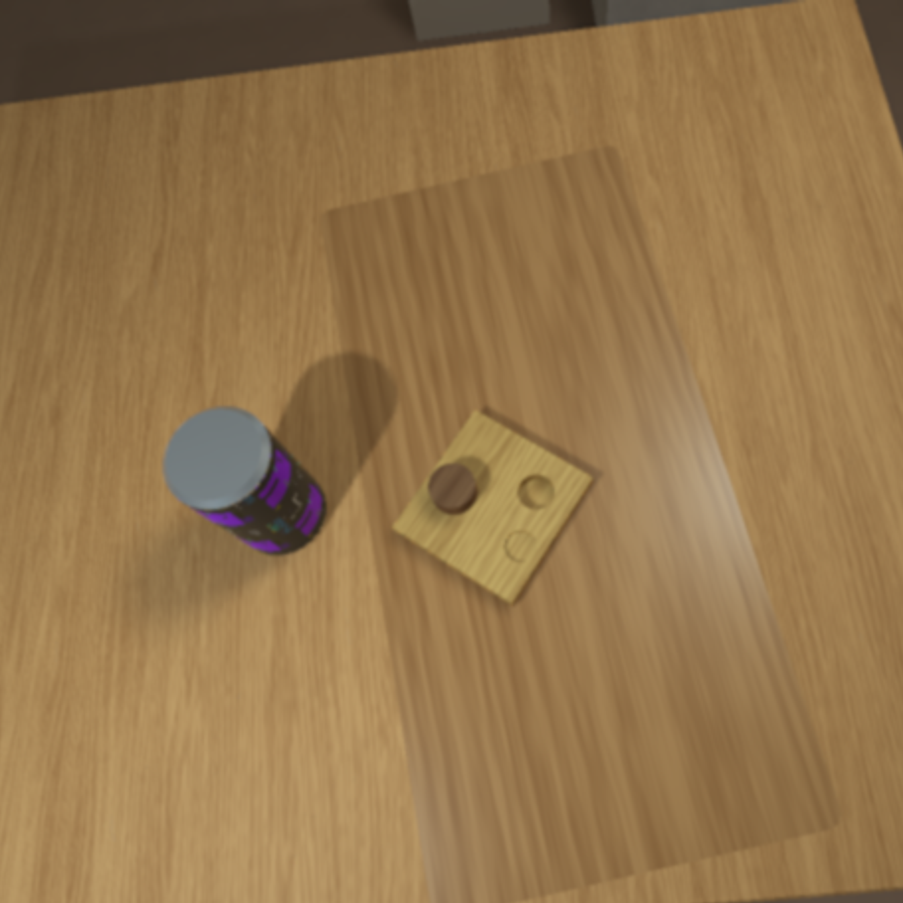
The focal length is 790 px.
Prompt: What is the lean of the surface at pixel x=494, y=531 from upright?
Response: Around 89°

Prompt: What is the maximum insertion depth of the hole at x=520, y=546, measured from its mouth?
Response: Around 3 mm

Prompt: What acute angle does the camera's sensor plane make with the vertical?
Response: Around 67°

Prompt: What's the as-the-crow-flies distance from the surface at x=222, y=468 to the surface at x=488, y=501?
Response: Around 182 mm

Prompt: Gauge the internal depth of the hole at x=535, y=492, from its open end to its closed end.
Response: Around 11 mm

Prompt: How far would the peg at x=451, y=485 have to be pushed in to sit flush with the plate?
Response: Around 17 mm

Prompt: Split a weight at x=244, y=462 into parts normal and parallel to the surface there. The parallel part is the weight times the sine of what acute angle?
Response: Around 0°

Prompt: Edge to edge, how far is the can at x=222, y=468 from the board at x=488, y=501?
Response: Around 52 mm

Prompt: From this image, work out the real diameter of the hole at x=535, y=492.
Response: Around 26 mm

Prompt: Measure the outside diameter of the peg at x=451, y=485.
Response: Around 33 mm

